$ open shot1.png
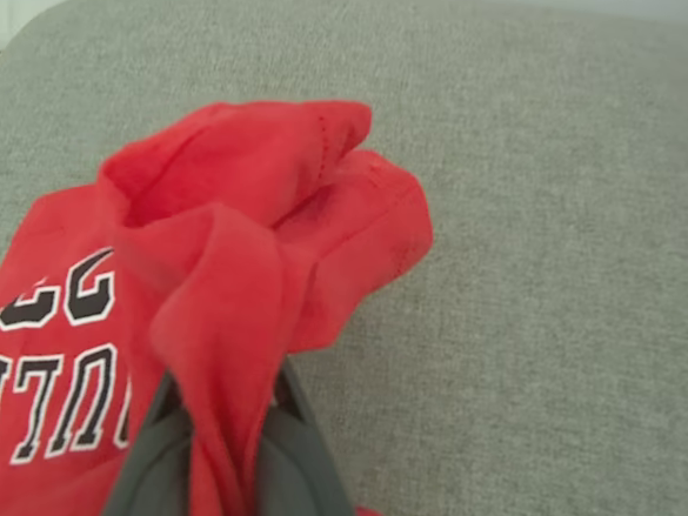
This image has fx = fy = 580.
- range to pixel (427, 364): 167 millimetres
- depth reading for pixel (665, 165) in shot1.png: 216 millimetres
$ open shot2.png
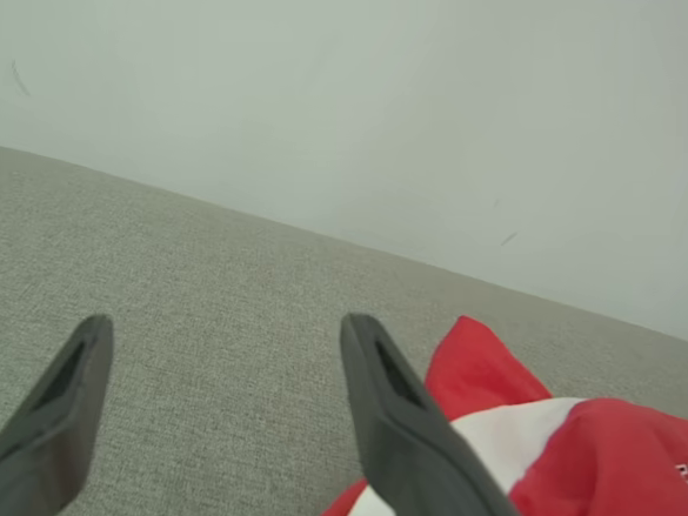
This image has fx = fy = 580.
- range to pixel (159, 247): 343 millimetres
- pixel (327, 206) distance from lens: 628 millimetres
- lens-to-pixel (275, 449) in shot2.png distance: 232 millimetres
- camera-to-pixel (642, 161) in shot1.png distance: 217 millimetres
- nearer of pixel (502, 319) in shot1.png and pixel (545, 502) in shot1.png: Pixel (545, 502) in shot1.png
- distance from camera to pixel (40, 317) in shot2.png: 247 millimetres
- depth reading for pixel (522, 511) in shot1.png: 149 millimetres
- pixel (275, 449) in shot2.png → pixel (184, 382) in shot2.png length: 50 millimetres
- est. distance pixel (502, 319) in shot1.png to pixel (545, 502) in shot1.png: 50 millimetres
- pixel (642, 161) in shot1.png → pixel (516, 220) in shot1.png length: 53 millimetres
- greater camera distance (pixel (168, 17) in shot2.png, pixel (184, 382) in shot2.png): Pixel (168, 17) in shot2.png
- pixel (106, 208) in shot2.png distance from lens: 368 millimetres
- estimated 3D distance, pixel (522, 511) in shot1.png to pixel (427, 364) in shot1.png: 42 millimetres
